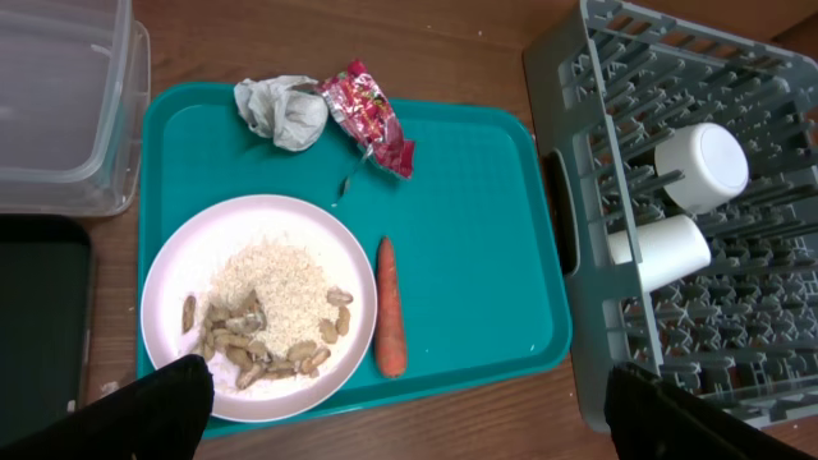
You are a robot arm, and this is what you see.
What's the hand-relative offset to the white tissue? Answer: 11.0 centimeters left, 0.6 centimeters up and 29.6 centimeters forward.
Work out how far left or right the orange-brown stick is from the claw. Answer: 1.8 centimeters left.
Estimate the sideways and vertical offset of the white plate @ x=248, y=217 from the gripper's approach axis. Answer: 14.2 centimeters left and 7.8 centimeters down.
